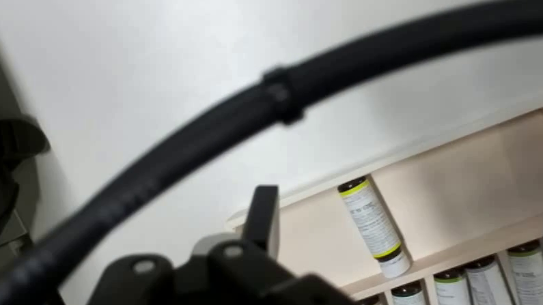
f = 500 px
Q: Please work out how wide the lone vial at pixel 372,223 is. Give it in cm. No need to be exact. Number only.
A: 3
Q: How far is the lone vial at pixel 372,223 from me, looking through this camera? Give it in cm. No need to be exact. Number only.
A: 37
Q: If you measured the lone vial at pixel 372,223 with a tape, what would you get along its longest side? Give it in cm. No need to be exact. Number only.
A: 8
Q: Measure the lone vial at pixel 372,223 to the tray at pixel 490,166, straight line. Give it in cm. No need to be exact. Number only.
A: 10
